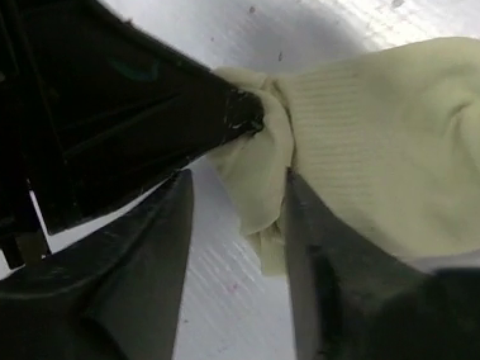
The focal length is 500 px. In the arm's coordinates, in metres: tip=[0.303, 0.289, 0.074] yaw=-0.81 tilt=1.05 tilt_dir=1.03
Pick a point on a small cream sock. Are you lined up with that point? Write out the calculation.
Small cream sock: pixel (428, 141)
Spot straight below the gripper: (308, 184)
Offset right in the image ≈ 0.048 m
Offset up in the image ≈ 0.015 m
Image right, in the arm's axes = (cos(yaw), sin(yaw)) = (cos(-0.81), sin(-0.81)) = (0.689, -0.724)
Image up, in the arm's axes = (-sin(yaw), cos(yaw)) = (0.724, 0.689)
Move = offset right · image right + offset up · image up = 0.048 · (0.689, -0.724) + 0.015 · (0.724, 0.689) = (0.044, -0.024) m
New position = tip + move = (0.303, 0.289) + (0.044, -0.024) = (0.347, 0.265) m
Length of the move = √(0.044² + (-0.024)²) = 0.050 m
Lined up (within 0.02 m)? 0.050 ≥ 0.02, so no
